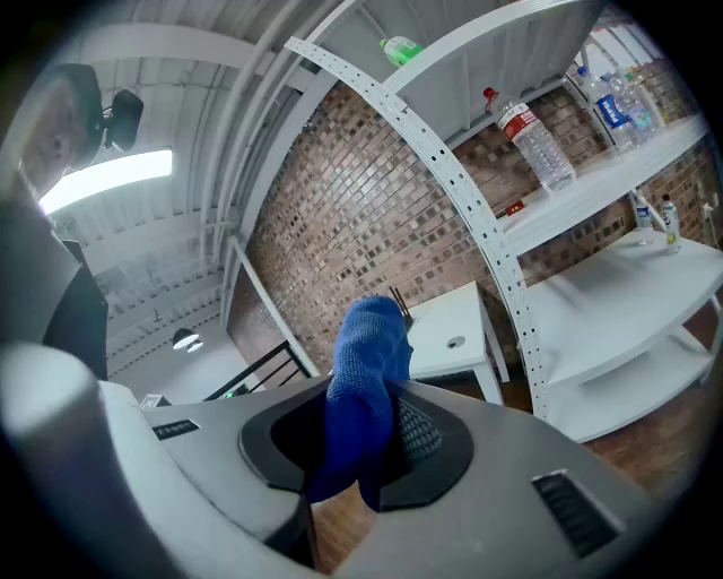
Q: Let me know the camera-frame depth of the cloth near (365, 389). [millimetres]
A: 80
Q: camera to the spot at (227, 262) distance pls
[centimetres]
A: 248.1
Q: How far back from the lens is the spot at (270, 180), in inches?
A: 57.4
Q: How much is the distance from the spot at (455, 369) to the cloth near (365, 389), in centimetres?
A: 54.4
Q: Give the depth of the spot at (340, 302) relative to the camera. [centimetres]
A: 155.8
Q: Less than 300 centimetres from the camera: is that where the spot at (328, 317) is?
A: yes
